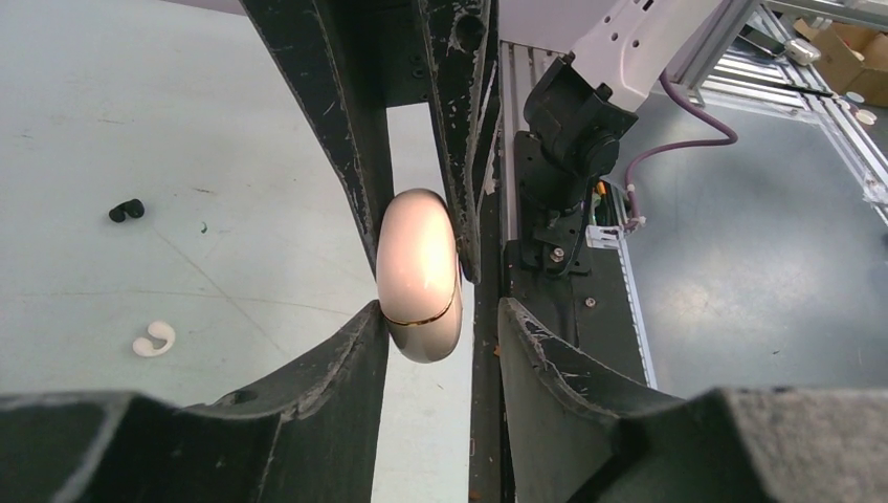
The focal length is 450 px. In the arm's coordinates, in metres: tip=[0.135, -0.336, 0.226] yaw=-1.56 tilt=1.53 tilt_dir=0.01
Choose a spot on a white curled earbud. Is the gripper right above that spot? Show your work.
White curled earbud: pixel (161, 330)
Spot straight below the gripper: (439, 306)
Error right in the image ≈ -0.184 m
Error up in the image ≈ 0.081 m (as if seen from straight overhead; perspective puts the point's pixel below the landing spot)
Image right, in the arm's axes = (cos(yaw), sin(yaw)) = (cos(-1.56), sin(-1.56)) = (0.011, -1.000)
Image up, in the arm's axes = (-sin(yaw), cos(yaw)) = (1.000, 0.011)
Move = error right * image right + error up * image up = -0.184 * (0.011, -1.000) + 0.081 * (1.000, 0.011) = (0.079, 0.185) m
Target = tip + move = (0.135, -0.336) + (0.079, 0.185) = (0.214, -0.151) m
Length of the move = sqrt(0.079^2 + 0.185^2) = 0.201 m
Lined up (within 0.02 m)? 0.201 >= 0.02, so no
